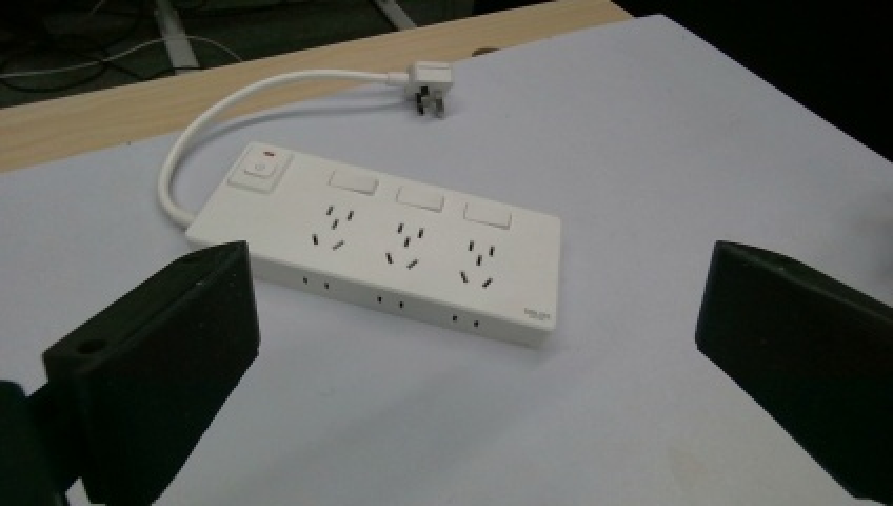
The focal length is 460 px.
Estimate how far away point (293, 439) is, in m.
0.22
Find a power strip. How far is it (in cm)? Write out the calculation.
Position in the image: (394, 245)
Opposite edges: (210, 199), (557, 286)
Apparent span = sqrt((557 - 210)^2 + (286 - 199)^2) = 358 px
Real span: about 21.0 cm
Distance = focal length * real span / apparent span = 460 * 21.0 / 358 = 27.0 cm
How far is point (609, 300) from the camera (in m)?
0.29
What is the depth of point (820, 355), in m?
0.07
